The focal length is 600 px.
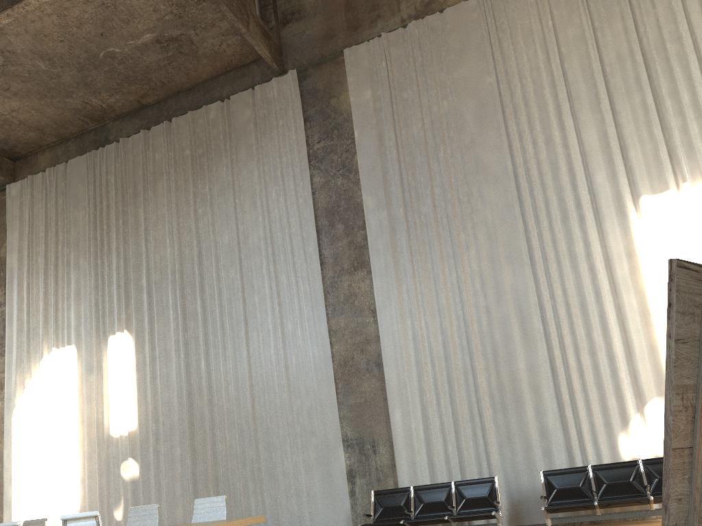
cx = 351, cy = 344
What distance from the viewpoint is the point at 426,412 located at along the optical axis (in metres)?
9.34

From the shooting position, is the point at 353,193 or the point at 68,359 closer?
the point at 353,193

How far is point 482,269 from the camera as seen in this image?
9379 mm

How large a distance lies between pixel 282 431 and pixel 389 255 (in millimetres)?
3475

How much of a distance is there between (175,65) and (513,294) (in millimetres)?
8048

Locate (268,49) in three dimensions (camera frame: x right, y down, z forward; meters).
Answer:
(-1.53, -5.48, 11.18)

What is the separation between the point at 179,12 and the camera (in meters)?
10.6

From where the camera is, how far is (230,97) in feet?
39.4

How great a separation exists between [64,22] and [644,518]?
1224 centimetres

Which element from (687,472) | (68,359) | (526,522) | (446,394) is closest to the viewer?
(687,472)

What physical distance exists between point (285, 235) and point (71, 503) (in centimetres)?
674

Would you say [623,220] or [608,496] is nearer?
[608,496]

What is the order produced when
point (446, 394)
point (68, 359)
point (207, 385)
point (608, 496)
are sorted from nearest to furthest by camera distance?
point (608, 496) < point (446, 394) < point (207, 385) < point (68, 359)

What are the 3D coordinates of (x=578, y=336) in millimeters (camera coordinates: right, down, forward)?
(3281, -112, 8672)

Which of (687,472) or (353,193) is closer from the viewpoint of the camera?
(687,472)

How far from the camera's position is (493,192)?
952 cm

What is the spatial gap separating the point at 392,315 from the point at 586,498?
404 cm

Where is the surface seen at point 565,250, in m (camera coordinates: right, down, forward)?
(3.20, -1.40, 8.99)

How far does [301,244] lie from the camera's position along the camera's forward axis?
422 inches

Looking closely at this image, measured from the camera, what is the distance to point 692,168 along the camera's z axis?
27.9 ft

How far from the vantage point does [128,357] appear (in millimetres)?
11833

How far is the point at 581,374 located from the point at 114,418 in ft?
28.1

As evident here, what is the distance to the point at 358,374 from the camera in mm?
10104
